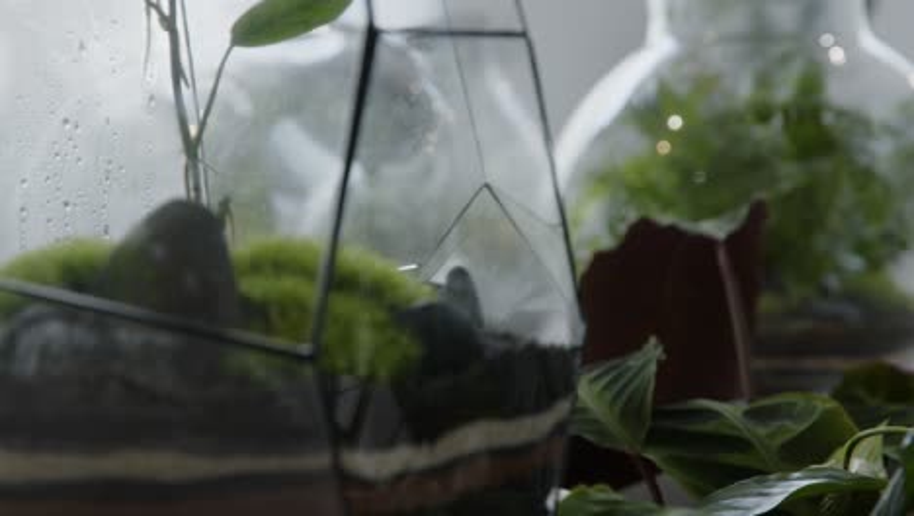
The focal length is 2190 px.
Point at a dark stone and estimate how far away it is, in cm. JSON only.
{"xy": [176, 266], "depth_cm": 68.5}
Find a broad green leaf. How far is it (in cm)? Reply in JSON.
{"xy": [745, 438], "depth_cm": 91.0}
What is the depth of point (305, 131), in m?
0.705
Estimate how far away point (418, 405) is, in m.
0.696
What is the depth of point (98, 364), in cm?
68.0
